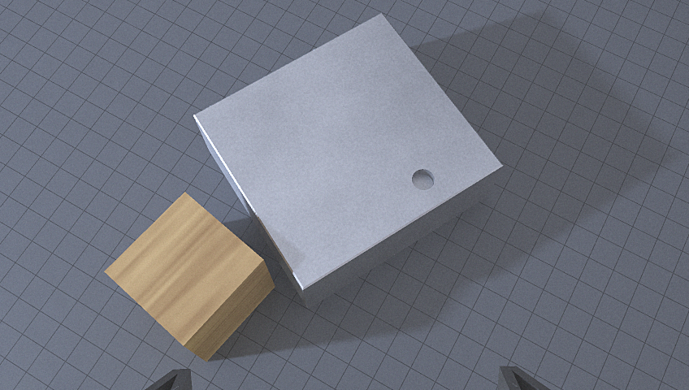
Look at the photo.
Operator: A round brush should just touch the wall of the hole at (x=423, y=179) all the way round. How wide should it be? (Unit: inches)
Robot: 0.3
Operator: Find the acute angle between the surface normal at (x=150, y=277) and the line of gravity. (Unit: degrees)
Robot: 0
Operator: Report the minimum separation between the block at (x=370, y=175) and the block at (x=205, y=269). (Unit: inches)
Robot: 0.2
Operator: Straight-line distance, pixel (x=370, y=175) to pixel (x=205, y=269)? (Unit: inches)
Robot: 2.3
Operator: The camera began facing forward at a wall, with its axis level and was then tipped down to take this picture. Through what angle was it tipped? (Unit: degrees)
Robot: 69
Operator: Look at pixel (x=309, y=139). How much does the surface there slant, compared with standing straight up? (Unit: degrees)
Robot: 90
